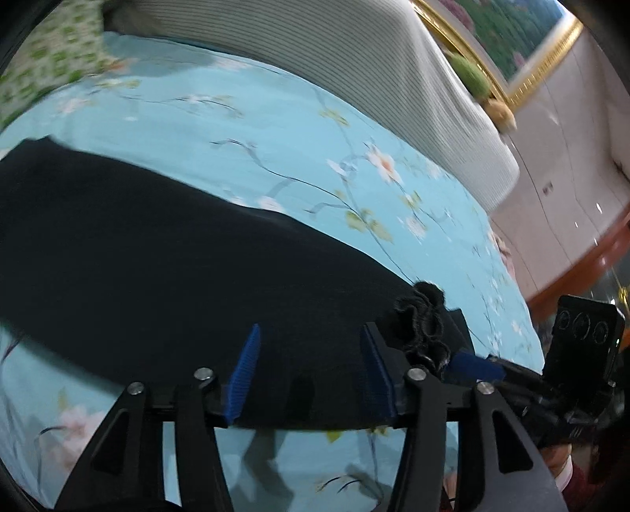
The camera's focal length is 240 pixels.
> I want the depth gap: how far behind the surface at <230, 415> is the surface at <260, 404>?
Around 0.070 m.
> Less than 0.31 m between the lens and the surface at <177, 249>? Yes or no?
Yes.
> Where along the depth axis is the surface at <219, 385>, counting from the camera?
Around 0.074 m.
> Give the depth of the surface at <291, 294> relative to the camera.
Around 0.179 m.
